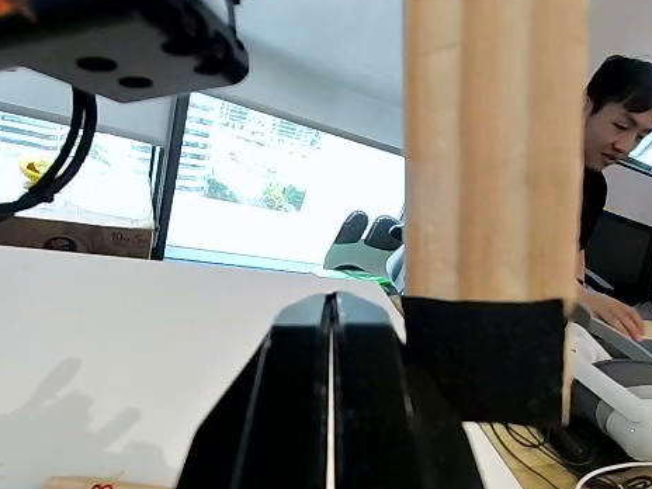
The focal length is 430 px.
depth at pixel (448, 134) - 7.3 cm.
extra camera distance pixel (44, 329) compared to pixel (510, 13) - 35.9 cm.
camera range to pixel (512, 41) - 6.8 cm.
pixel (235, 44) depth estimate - 8.5 cm.
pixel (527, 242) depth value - 7.2 cm.
